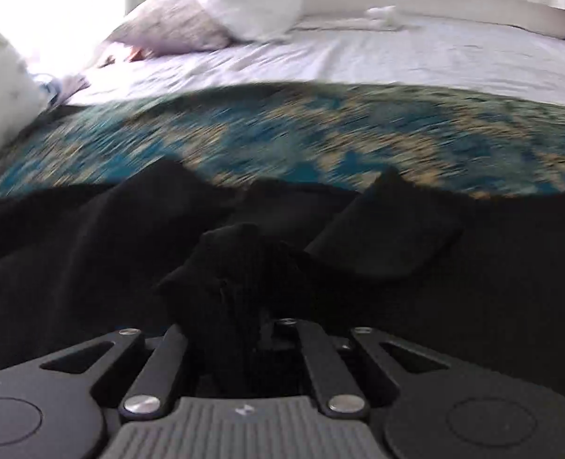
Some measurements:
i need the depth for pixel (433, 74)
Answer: 53.7 centimetres.
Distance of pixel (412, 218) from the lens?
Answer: 20.1 centimetres.
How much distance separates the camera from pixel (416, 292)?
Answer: 18.4 centimetres.
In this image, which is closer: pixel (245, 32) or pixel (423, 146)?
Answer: Pixel (423, 146).
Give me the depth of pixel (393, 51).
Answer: 70.3 centimetres.
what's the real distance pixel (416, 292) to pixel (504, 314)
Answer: 5.5 centimetres.
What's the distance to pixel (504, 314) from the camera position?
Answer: 16.4 centimetres.
